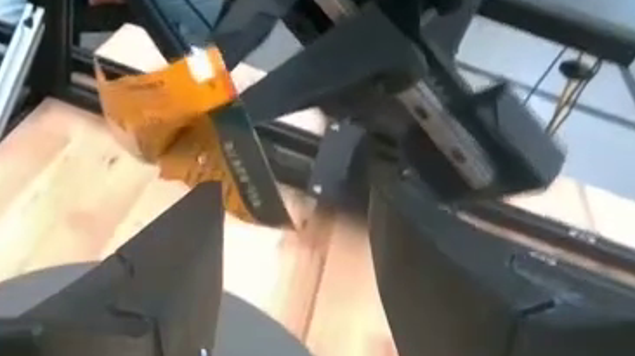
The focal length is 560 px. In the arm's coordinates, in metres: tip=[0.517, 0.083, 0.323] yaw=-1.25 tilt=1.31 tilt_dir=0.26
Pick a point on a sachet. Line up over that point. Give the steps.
Sachet: pixel (189, 115)
Going straight down, the gripper lands: below the image
Gap right in the image: about -0.024 m
Gap up in the image: about 0.024 m
Image right, in the arm's axes = (cos(yaw), sin(yaw)) = (cos(-1.25), sin(-1.25)) = (0.315, -0.949)
Image up, in the arm's axes = (-sin(yaw), cos(yaw)) = (0.949, 0.315)
Move = gap right * image right + gap up * image up = -0.024 * (0.315, -0.949) + 0.024 * (0.949, 0.315) = (0.015, 0.030) m
Goal = tip + move = (0.517, 0.083) + (0.015, 0.030) = (0.532, 0.113) m
Distance to move = sqrt(0.015^2 + 0.030^2) = 0.034 m
Lined up before the move (within 0.02 m)? 0.034 >= 0.02, so no
